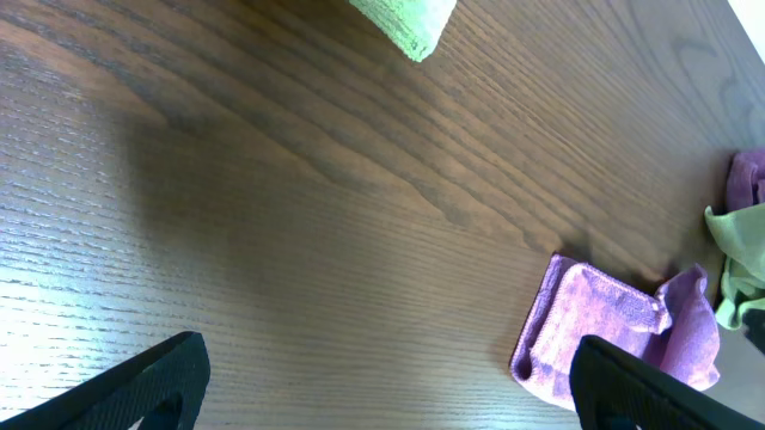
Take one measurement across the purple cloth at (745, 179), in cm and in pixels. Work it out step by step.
Physical size: about 7.2 cm
Endpoints: (745, 152), (745, 207)
Apparent size = 207 - 152 = 55 px
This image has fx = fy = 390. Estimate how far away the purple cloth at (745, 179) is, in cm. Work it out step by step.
Distance from the camera = focal length * physical size / apparent size = 390 * 7.2 / 55 = 51.1 cm
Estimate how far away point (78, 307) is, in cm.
15.1
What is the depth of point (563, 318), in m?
0.324
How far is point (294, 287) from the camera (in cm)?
19.9
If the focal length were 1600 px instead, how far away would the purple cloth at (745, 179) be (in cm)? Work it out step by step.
Distance from the camera = focal length * physical size / apparent size = 1600 * 7.2 / 55 = 209.5 cm
